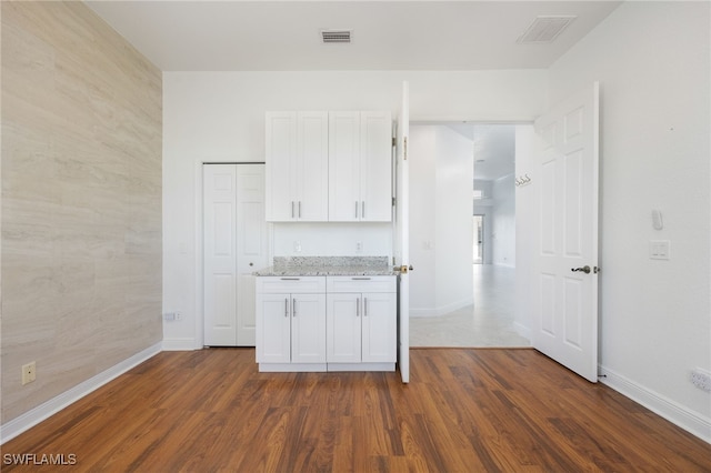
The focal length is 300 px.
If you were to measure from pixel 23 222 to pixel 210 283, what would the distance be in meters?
1.65

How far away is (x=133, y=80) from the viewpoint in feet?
9.51

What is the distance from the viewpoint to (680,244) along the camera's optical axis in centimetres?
197

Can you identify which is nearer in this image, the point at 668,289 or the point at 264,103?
the point at 668,289

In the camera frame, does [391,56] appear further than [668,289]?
Yes

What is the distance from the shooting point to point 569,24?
2576 millimetres

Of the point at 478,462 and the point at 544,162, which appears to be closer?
the point at 478,462

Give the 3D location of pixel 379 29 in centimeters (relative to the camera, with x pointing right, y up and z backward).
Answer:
(21, 182, -261)

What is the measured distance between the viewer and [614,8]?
7.84ft

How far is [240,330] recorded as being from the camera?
11.0ft

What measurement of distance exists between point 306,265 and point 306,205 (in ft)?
2.27

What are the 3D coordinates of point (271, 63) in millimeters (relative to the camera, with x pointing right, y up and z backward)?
(-888, 1830, -3146)

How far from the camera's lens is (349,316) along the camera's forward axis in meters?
2.72

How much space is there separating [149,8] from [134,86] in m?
0.80

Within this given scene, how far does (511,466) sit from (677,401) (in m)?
1.37

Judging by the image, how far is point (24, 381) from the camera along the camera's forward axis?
1.92m

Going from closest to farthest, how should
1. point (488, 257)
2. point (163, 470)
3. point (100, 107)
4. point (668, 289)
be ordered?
1. point (163, 470)
2. point (668, 289)
3. point (100, 107)
4. point (488, 257)

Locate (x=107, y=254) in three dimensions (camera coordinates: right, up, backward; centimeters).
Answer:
(-215, -16, -257)

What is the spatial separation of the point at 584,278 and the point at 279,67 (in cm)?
362

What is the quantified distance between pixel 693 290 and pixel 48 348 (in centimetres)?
432

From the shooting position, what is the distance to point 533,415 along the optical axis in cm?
205

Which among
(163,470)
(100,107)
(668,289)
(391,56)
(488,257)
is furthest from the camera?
(488,257)

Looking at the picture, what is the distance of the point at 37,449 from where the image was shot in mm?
1739
